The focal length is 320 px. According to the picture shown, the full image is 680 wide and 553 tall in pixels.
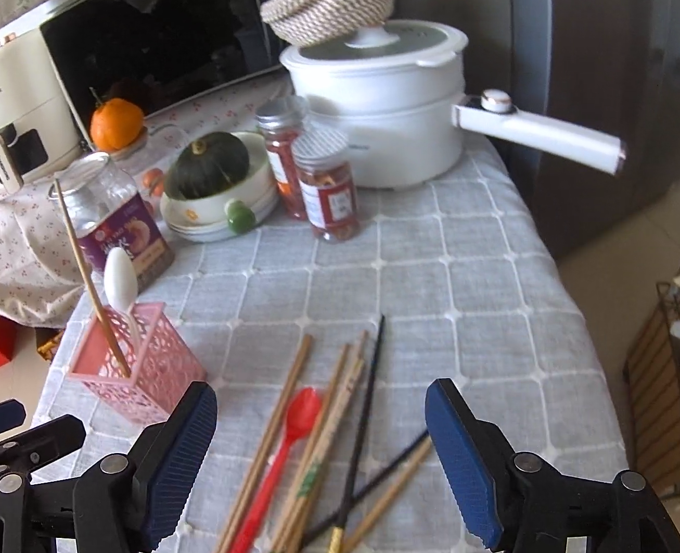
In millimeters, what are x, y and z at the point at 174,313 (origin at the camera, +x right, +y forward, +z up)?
(-188, 407, -42)

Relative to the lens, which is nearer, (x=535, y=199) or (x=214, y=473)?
(x=214, y=473)

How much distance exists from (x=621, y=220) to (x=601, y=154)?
24.99 inches

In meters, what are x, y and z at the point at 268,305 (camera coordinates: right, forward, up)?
(-0.075, 0.398, -0.031)

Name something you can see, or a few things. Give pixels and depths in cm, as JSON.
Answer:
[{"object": "microwave", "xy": [165, 35], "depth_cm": 47.2}, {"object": "fridge", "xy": [607, 61], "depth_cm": 43.4}, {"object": "red spoon", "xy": [280, 467], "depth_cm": 27.1}, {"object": "pink perforated basket", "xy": [139, 373], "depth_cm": 24.1}, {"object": "white spoon", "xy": [121, 279], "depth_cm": 27.2}, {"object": "long handle", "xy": [540, 136], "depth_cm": 37.4}]

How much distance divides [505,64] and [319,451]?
56.5 centimetres

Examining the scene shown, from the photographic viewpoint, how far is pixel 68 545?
22.2 centimetres

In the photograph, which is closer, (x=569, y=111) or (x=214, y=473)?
(x=214, y=473)

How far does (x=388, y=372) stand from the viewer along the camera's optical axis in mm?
324

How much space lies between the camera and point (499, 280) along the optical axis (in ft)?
1.210

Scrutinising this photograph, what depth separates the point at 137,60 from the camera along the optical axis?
0.479m

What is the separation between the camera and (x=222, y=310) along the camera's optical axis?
0.402 m

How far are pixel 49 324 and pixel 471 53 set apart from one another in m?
0.983

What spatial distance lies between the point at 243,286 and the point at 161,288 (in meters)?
0.114

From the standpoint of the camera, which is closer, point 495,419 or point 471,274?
point 495,419

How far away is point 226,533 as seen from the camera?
237mm

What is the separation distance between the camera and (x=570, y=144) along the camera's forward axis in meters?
0.355

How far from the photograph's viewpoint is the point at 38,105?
0.481 metres
